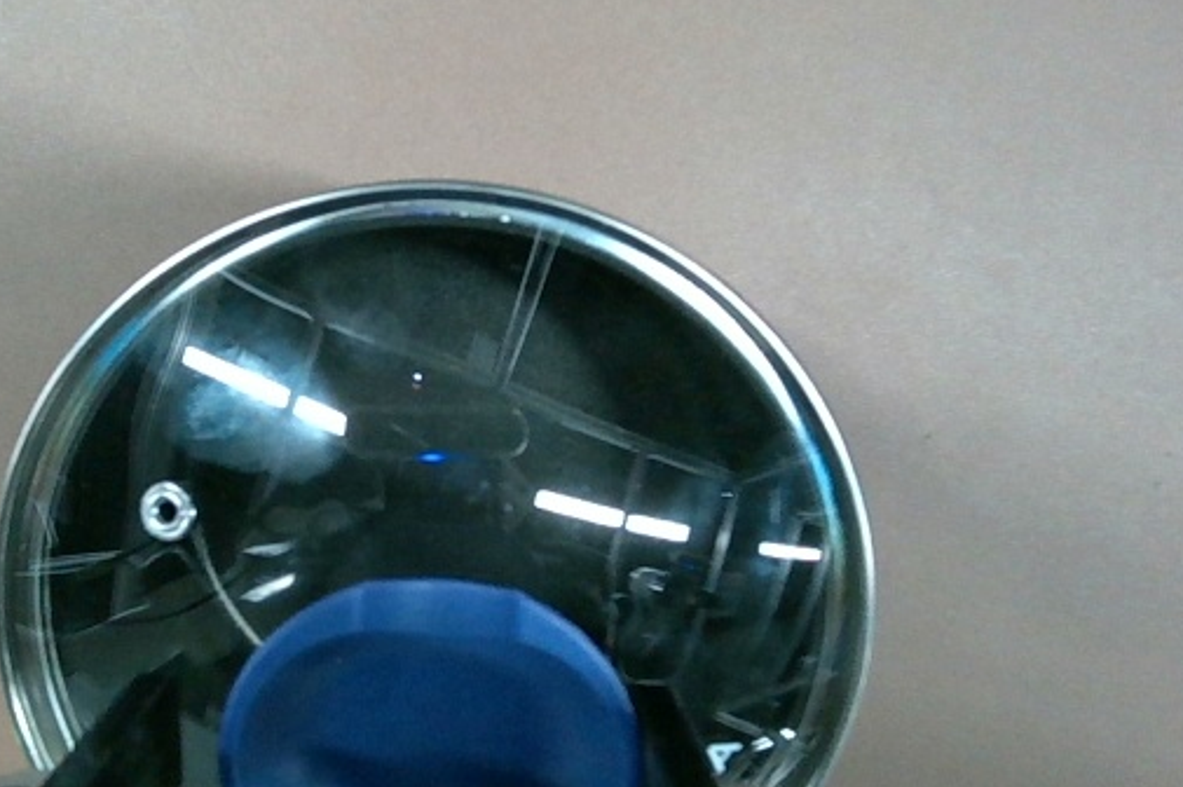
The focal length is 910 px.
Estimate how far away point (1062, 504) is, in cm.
25.5
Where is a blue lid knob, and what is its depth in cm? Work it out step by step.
Location: (432, 757)
Edge pixels: (218, 744), (643, 770)
Apparent span = sqrt((643 - 218)**2 + (770 - 744)**2) = 426 px
Physical span ~ 6.1 cm
Depth = focal length * physical span / apparent span = 910 * 6.1 / 426 = 13.0 cm
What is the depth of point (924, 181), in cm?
23.9
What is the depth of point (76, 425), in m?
0.169
